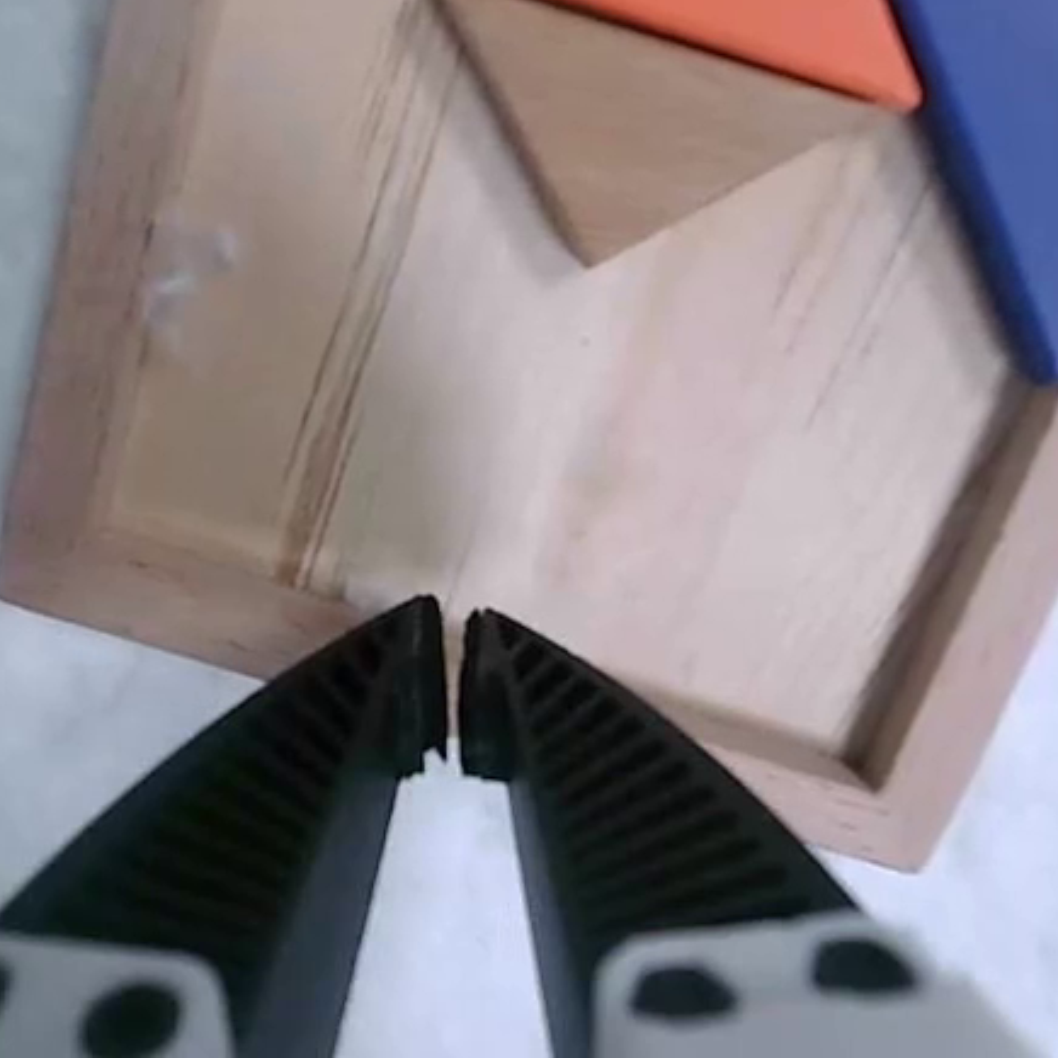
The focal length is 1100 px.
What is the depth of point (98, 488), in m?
0.142
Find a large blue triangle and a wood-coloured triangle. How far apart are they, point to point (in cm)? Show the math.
Large blue triangle: at (1054, 64), depth ≈ 12.1 cm
Wood-coloured triangle: at (629, 137), depth ≈ 12.8 cm
Offset in the image plane ≈ 4.6 cm
Depth offset = 12.8 - 12.1 = 0.7 cm
Distance = sqrt(offset in the image plane^2 + depth offset^2) = sqrt(4.6^2 + 0.7^2) = 4.7 cm
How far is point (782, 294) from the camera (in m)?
0.137
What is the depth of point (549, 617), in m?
0.149
